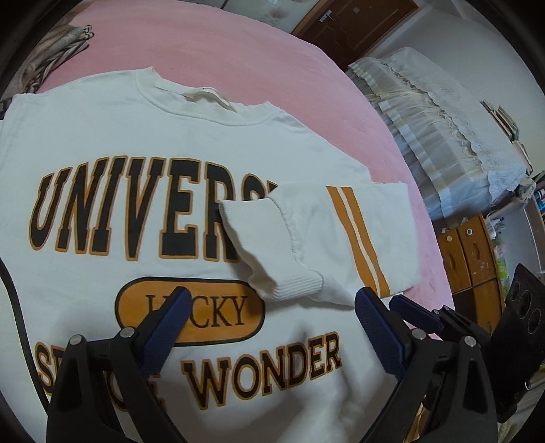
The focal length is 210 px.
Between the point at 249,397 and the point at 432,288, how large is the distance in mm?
405

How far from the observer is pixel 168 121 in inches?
6.21

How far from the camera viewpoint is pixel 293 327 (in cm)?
14.4

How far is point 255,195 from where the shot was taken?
17.4 centimetres

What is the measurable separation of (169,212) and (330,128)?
12.56 inches

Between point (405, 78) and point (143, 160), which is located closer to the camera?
point (143, 160)

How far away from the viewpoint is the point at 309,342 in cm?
14.5

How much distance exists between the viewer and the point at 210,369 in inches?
4.10

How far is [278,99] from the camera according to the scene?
291 millimetres

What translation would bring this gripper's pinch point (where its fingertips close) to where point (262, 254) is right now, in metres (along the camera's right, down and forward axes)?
(-0.006, -0.020, 0.013)

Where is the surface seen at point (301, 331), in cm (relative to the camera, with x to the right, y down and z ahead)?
(2.3, 7.5, 14.5)

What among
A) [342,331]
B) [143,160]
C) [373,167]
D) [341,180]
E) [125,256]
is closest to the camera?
[125,256]

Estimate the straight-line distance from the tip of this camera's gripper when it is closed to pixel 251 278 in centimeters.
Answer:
1.7

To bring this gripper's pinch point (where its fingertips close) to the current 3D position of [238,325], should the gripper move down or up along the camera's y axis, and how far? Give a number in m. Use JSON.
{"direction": "down", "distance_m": 0.026}

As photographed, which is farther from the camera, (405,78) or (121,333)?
(405,78)

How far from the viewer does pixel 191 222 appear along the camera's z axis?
0.449ft

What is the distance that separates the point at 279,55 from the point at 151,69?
459 millimetres

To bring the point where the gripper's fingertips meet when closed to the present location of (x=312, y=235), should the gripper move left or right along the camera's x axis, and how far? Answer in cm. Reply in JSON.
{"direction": "right", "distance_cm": 3.8}

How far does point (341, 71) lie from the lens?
2.670 feet

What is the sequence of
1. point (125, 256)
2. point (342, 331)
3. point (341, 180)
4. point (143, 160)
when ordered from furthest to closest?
point (341, 180)
point (342, 331)
point (143, 160)
point (125, 256)

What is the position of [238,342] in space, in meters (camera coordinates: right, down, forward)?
(-0.021, 0.071, 0.120)

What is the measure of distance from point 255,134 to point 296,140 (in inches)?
2.52

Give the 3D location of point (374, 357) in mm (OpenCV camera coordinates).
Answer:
(110, 135, 175)

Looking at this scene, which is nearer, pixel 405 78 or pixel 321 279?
pixel 321 279

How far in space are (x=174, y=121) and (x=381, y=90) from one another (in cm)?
160.3

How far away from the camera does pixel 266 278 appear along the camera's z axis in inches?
5.26

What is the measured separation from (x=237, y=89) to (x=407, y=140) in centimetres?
116.7
